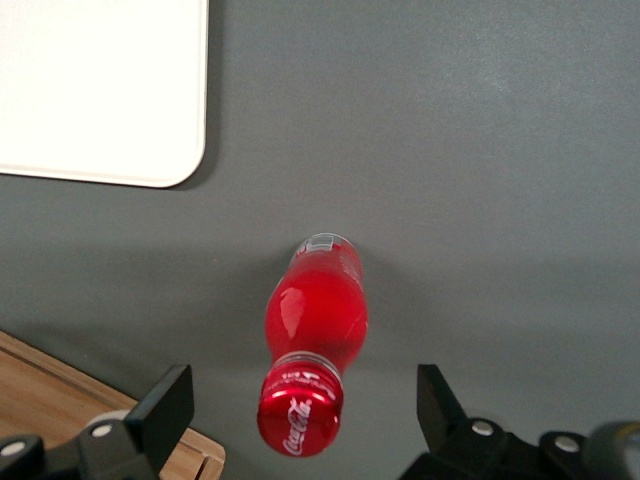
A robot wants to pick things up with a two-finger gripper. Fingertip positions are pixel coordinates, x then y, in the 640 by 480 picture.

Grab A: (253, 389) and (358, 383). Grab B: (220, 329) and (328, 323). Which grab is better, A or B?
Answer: A

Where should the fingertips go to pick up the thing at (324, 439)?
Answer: [[240, 360], [369, 379]]

